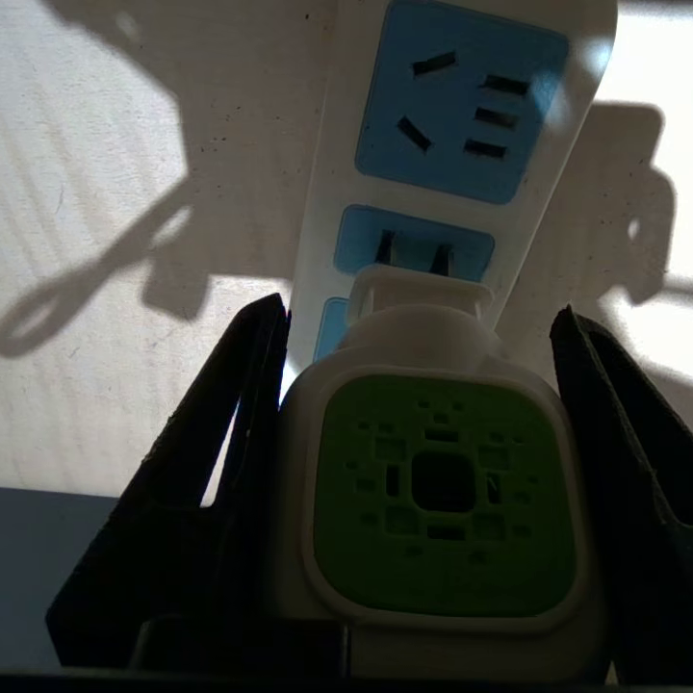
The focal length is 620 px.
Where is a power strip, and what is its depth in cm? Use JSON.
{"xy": [462, 75], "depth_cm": 11.9}
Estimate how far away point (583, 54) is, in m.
0.117
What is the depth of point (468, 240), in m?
0.142
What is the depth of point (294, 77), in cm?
15.0
